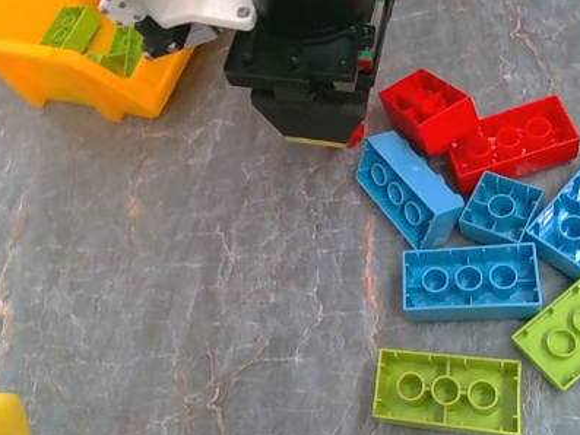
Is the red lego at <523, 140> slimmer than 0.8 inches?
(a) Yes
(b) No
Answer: (b)
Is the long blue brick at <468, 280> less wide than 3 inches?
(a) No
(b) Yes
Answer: (b)
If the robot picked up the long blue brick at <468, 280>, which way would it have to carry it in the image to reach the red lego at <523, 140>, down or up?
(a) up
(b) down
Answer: (a)
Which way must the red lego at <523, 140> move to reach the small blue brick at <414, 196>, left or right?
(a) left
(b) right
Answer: (a)
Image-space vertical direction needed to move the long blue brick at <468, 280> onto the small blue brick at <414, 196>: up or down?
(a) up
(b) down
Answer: (a)
